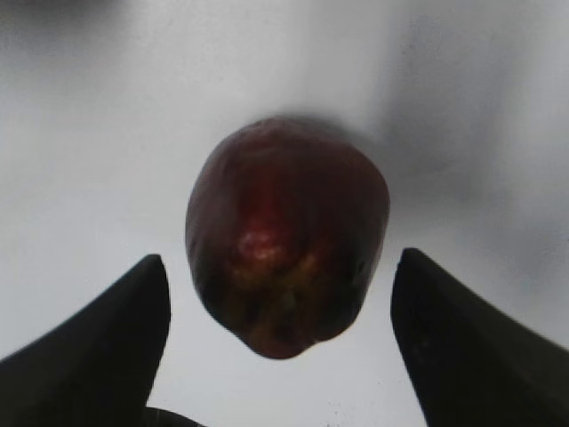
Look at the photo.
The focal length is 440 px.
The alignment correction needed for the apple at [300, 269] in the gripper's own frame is 0.2 inches to the right and 0.5 inches up.
